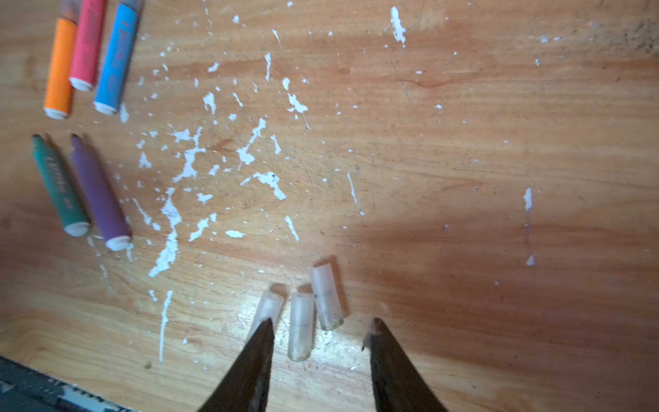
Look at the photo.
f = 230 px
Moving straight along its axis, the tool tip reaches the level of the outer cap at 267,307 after 5.0 cm.
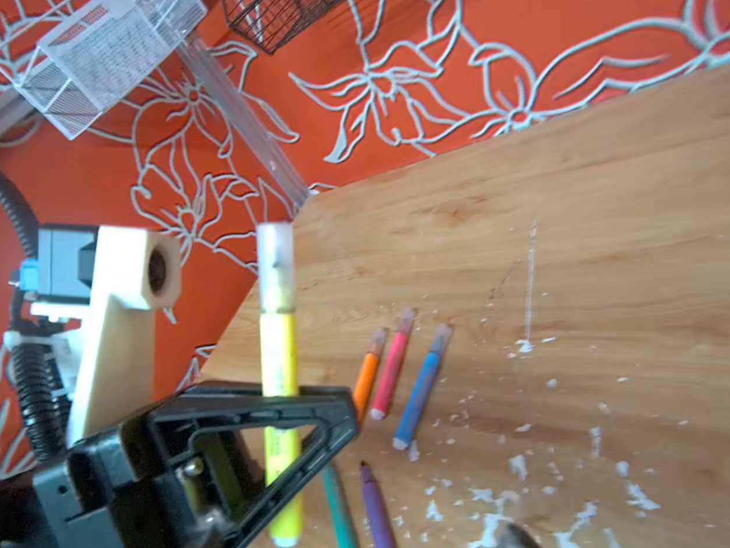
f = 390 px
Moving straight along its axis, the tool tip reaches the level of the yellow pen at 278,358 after 8.0 cm.
